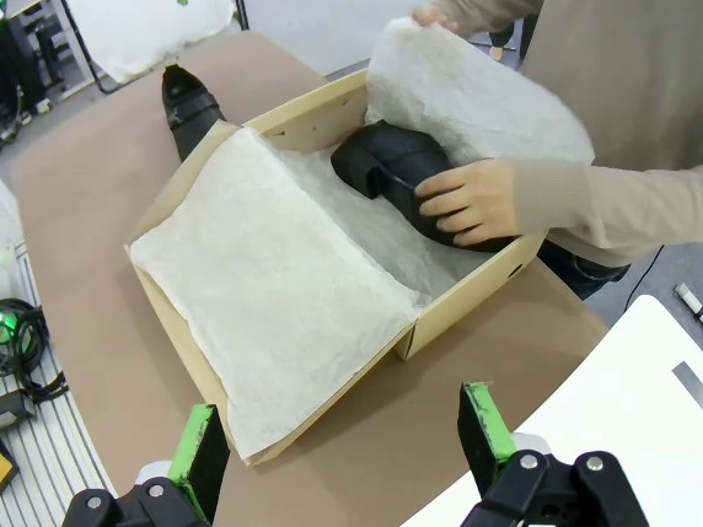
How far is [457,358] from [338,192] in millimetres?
280

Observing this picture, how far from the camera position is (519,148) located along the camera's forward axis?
1.580 feet

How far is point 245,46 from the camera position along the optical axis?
33.67 inches

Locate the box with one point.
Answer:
(470, 304)

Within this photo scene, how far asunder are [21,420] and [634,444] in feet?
2.889

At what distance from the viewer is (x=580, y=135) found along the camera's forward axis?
468mm

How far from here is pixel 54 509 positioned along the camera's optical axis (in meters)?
0.499

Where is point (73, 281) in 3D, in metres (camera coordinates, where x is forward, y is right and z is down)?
(0.559, -0.404, 0.023)

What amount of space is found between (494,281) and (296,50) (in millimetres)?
2308

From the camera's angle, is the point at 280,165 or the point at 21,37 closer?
the point at 280,165

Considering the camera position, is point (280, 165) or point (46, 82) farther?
point (46, 82)

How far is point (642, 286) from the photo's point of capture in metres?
1.491

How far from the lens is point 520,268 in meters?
0.544

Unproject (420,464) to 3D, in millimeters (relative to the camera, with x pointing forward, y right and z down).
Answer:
(429, 73, 210)

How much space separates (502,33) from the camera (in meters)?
2.225

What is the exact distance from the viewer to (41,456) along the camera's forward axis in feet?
1.786

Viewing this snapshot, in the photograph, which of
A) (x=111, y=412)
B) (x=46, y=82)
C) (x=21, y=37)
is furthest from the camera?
(x=46, y=82)

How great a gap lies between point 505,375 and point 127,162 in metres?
0.665
